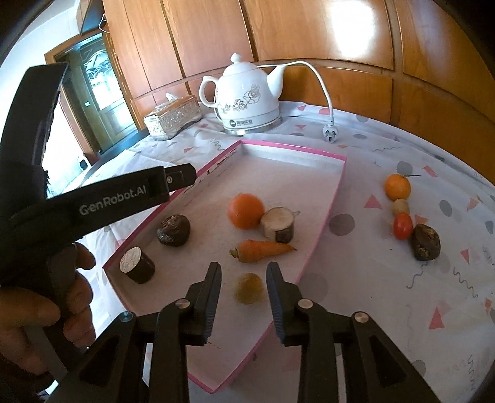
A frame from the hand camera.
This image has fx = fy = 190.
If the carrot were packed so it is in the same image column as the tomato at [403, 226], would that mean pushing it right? Yes
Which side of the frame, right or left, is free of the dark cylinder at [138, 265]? Right
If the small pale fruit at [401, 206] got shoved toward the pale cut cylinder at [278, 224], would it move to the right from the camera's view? No
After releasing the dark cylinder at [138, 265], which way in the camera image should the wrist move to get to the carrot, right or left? Right
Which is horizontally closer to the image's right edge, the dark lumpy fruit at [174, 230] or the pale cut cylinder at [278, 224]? The pale cut cylinder
